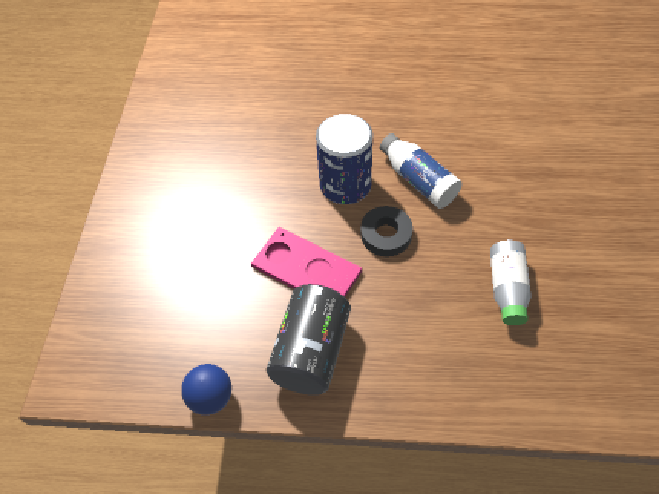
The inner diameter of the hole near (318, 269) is 3.3 cm.
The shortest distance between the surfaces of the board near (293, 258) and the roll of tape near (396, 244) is 3.2 cm.
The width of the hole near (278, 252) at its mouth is 3.3 cm.
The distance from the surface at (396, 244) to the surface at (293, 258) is 13.6 cm.
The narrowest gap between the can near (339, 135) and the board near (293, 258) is 7.5 cm.
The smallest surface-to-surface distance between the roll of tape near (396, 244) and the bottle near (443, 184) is 4.0 cm.
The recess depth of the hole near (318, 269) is 0.3 cm.
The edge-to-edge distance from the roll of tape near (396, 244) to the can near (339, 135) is 3.0 cm.
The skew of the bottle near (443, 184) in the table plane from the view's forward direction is 37 degrees.
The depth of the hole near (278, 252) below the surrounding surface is 0.9 cm.
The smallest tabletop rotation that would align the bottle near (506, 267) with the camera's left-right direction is 87 degrees.
